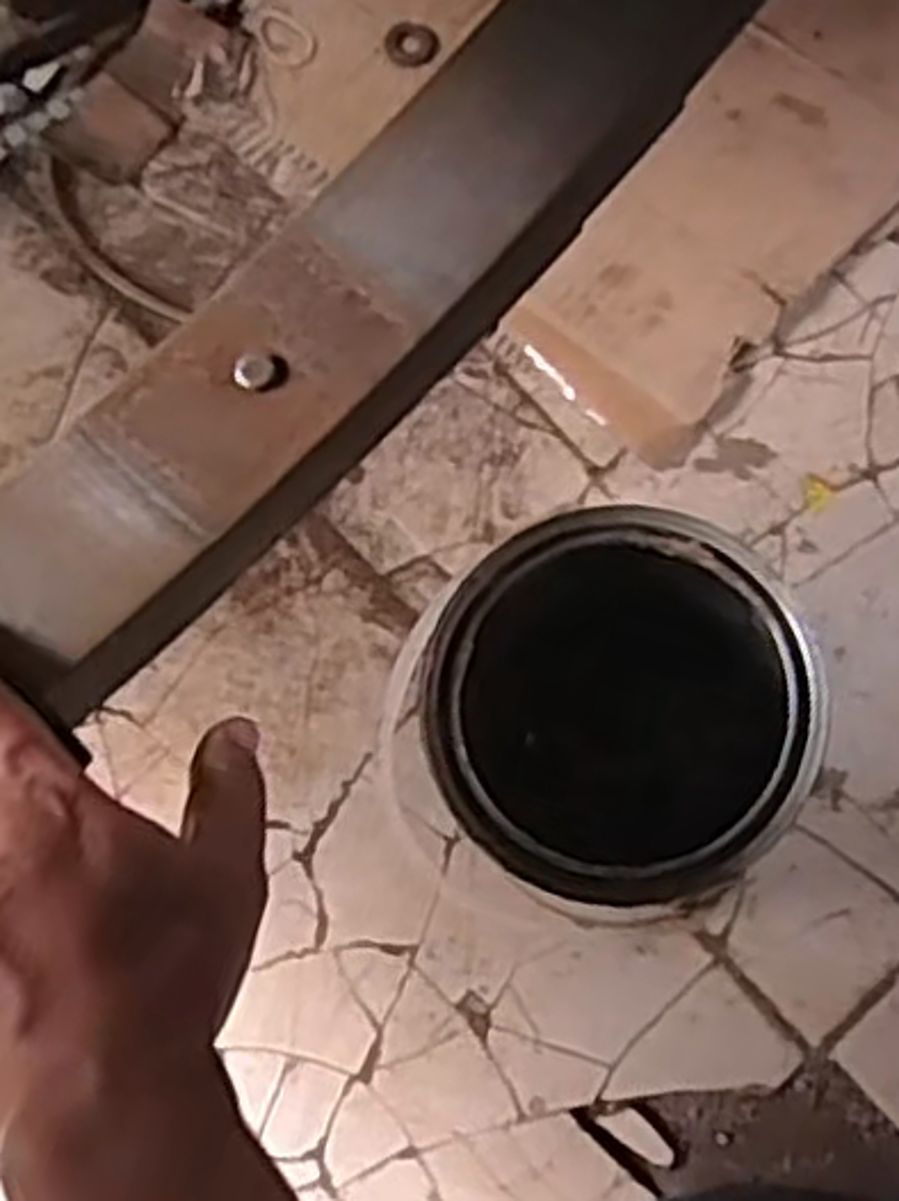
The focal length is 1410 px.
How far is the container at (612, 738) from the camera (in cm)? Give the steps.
Edges: (400, 713), (826, 713)
Physical size ≈ 18.2 cm
Size in the image = 826 - 400 = 426 px
Distance = focal length · physical size / size in the image = 1410 · 18.2 / 426 = 60.2 cm
